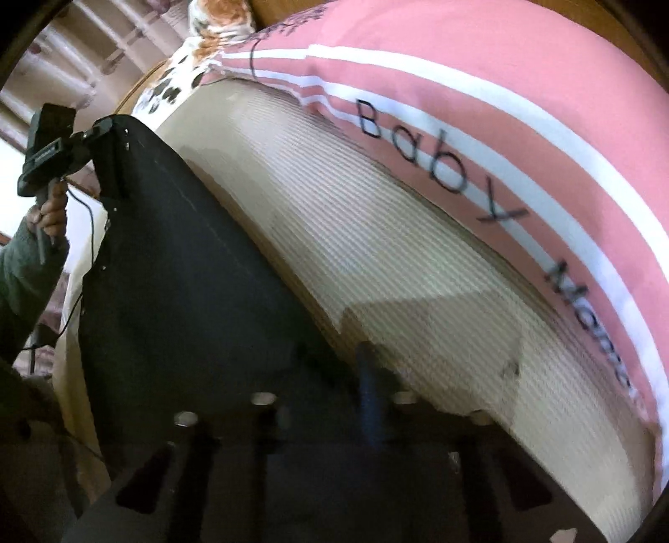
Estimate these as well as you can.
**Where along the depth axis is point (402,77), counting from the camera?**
about 7.9 centimeters

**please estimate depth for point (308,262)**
about 15.2 centimeters

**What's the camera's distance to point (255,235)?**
about 17.5 centimeters

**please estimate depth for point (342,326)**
about 13.4 centimeters

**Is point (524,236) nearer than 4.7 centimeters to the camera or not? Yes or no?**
no

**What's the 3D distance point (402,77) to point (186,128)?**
about 41.0 centimeters

